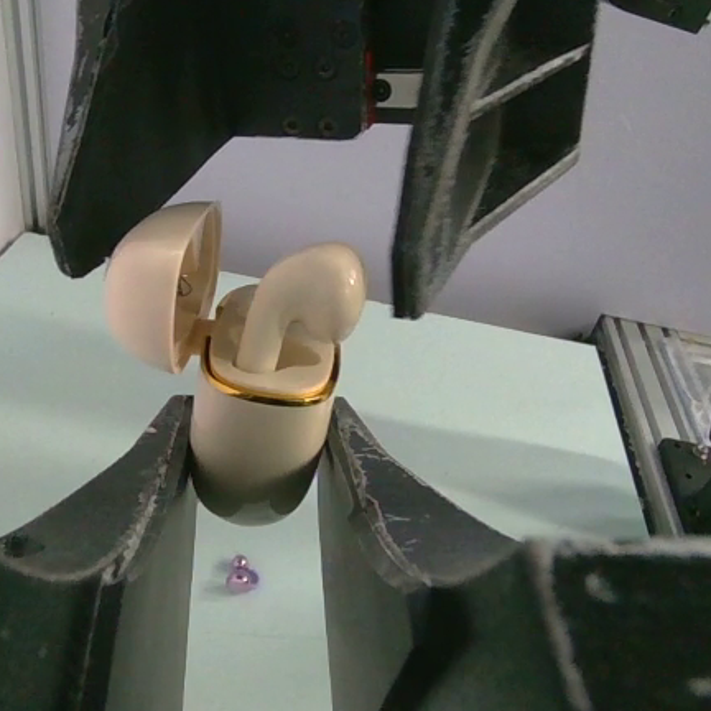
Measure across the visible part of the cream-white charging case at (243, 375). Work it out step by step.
Real span ~ 5.3 cm
Edges: (158, 211), (305, 493)
Span in pixels = sqrt((305 - 158)**2 + (493 - 211)**2) = 318 px
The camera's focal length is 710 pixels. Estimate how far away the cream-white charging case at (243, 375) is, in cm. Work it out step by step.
Depth = focal length * real span / span in pixels = 710 * 5.3 / 318 = 11.8 cm
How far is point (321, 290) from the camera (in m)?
0.108
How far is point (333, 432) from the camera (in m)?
0.120
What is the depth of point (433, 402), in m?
0.719
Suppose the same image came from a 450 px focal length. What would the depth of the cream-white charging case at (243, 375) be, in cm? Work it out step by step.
Depth = focal length * real span / span in pixels = 450 * 5.3 / 318 = 7.5 cm
